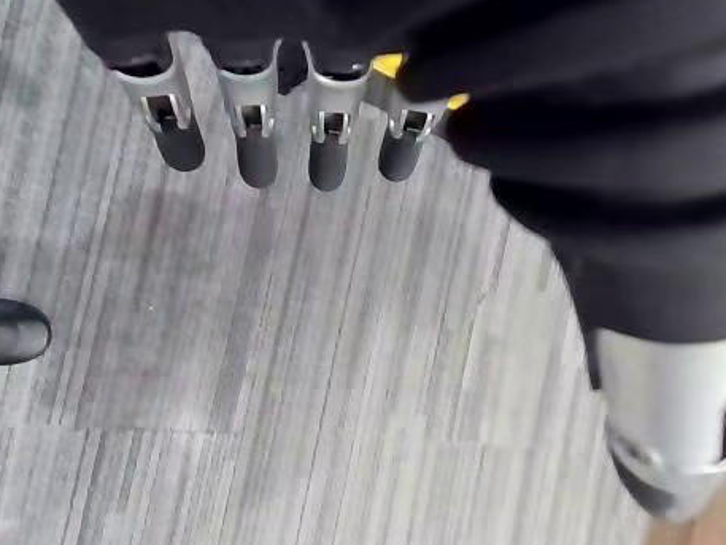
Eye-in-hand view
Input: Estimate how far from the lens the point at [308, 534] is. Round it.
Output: 27 inches
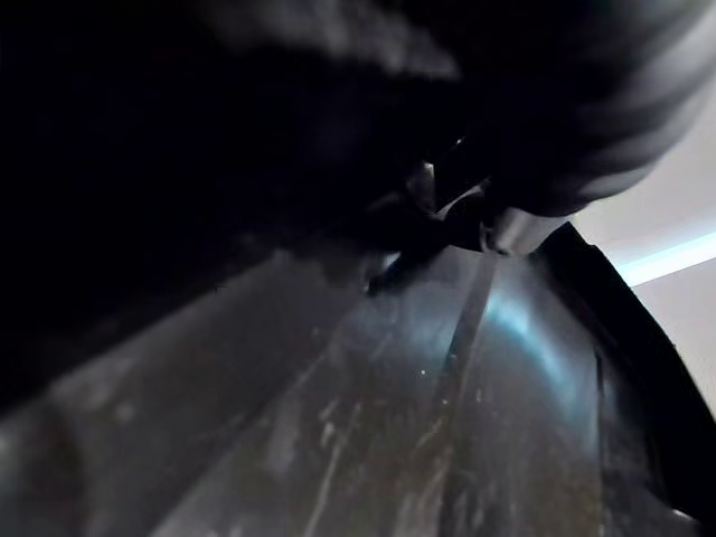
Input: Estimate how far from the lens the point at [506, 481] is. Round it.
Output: 4 inches
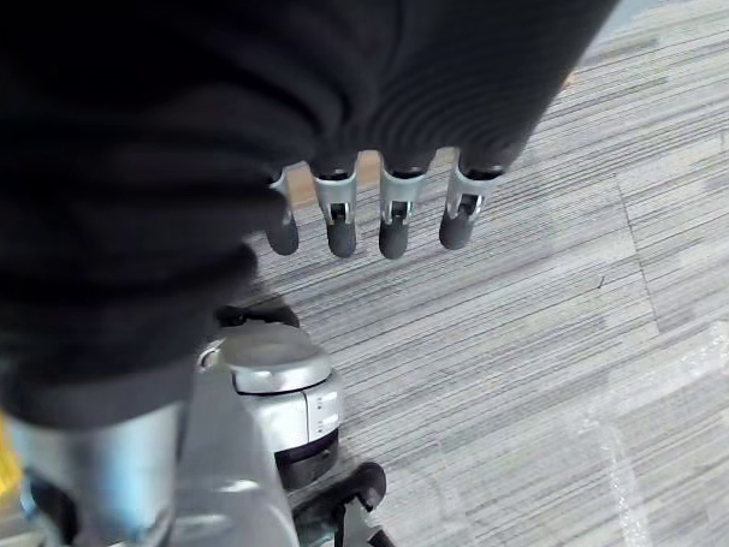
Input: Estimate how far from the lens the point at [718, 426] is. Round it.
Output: 28 inches
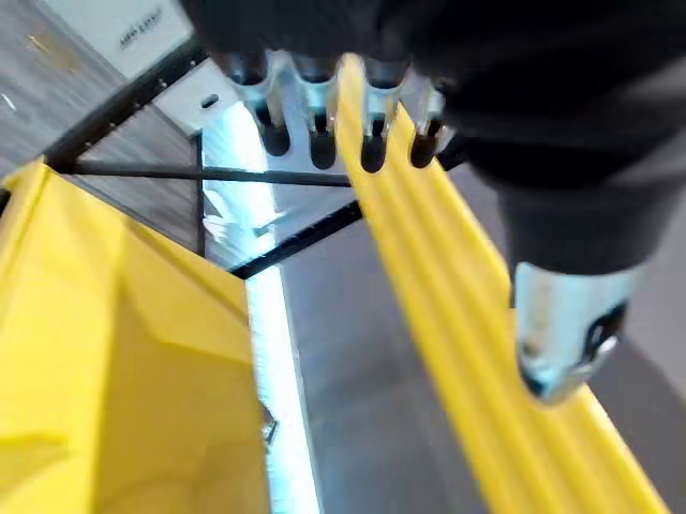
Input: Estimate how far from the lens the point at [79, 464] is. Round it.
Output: 14 inches
